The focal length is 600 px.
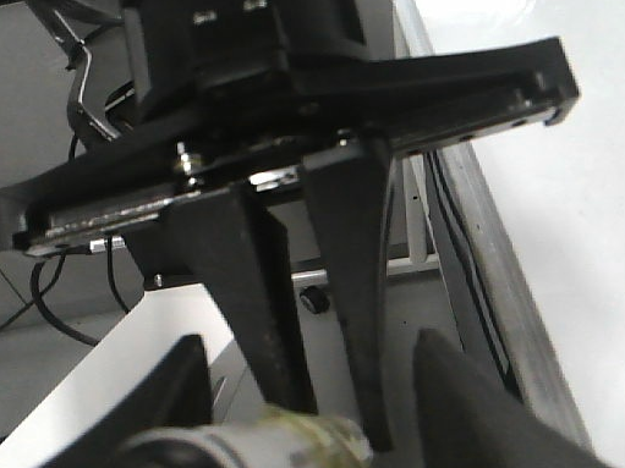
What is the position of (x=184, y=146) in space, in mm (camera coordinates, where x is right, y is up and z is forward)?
(-31, 22, 146)

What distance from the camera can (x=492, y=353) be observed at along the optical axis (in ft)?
0.996

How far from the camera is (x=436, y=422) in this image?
106mm

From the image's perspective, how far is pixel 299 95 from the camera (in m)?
0.139

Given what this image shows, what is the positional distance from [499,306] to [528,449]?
0.223m

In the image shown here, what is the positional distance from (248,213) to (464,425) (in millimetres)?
72

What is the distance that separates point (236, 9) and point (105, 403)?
1.177 feet

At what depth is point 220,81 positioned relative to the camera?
13.5 centimetres

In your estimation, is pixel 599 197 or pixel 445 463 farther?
pixel 599 197

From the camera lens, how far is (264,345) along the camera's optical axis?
13.8 cm

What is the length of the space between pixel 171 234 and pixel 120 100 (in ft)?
0.846

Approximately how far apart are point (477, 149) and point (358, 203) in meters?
0.240

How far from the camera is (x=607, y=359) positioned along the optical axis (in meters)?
0.244

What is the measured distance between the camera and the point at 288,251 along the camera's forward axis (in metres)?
0.166

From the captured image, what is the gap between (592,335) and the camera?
25.3 centimetres

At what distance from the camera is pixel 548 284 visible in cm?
28.0

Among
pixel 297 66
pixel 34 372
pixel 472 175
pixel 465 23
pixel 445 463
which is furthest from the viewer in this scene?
pixel 34 372

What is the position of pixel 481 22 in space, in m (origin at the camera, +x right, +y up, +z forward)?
(0.119, 0.150, 0.419)

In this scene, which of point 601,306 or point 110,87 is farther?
point 110,87

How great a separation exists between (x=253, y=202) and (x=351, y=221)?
2.5 centimetres

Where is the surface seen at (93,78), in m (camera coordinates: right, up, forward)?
(-0.137, 0.097, 0.374)

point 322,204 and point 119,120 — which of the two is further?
point 119,120

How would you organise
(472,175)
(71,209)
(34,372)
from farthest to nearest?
1. (34,372)
2. (472,175)
3. (71,209)
